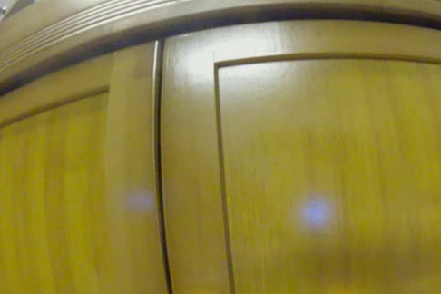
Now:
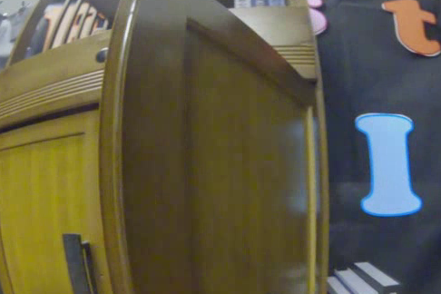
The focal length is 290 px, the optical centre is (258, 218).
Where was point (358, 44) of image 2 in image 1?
hidden
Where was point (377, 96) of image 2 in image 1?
out of view
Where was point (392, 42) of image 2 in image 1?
out of view
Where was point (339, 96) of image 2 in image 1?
hidden
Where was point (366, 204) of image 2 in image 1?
out of view
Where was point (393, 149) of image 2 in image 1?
out of view
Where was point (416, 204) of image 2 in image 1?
out of view
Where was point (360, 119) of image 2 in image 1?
hidden
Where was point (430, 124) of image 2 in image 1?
out of view
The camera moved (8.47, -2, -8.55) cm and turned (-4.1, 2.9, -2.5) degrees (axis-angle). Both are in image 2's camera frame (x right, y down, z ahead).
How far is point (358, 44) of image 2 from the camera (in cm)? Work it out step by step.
Same point in image 1: hidden, so can't triangulate
Depth ≈ 63.7 cm
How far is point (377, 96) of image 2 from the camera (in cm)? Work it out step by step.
Same point in image 1: out of view, so can't triangulate
Depth ≈ 64.3 cm
